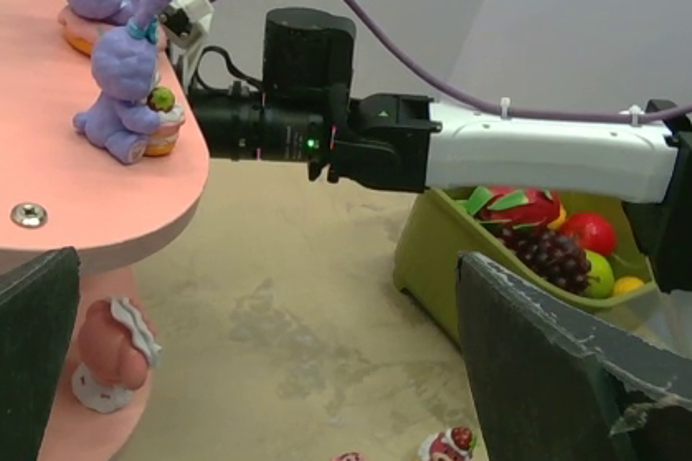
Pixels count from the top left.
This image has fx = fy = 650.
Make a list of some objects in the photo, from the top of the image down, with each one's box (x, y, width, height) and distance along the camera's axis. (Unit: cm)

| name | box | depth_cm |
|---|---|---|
| green plastic basket | [393, 188, 263, 154] | 76.4 |
| purple grape bunch | [499, 226, 92, 70] | 84.0 |
| pink bear figurine | [73, 297, 87, 116] | 34.6 |

